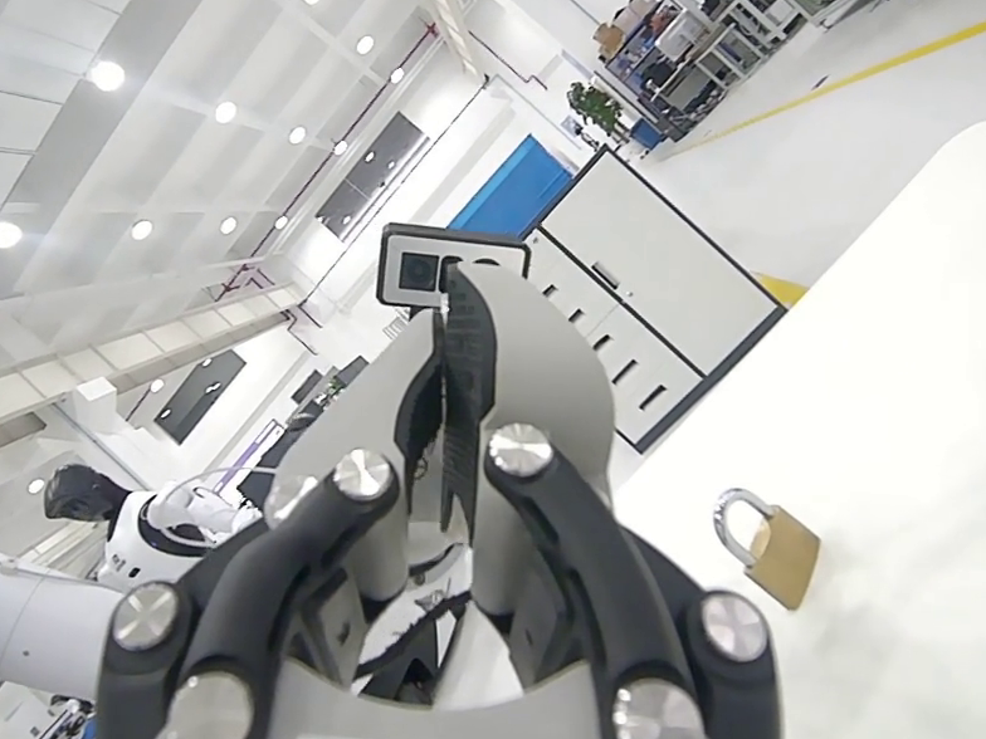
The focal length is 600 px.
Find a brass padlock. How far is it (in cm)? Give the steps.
Position in the image: (770, 551)
Endpoints: (744, 570), (790, 514)
Size in pixels = √((790 - 744)² + (570 - 514)²) = 72 px
Physical size ≈ 4.1 cm
Distance from the camera = focal length × physical size / size in pixels = 600 × 4.1 / 72 = 34.2 cm
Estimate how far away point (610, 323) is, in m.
2.01
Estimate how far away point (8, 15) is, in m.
3.19
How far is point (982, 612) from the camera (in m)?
0.23
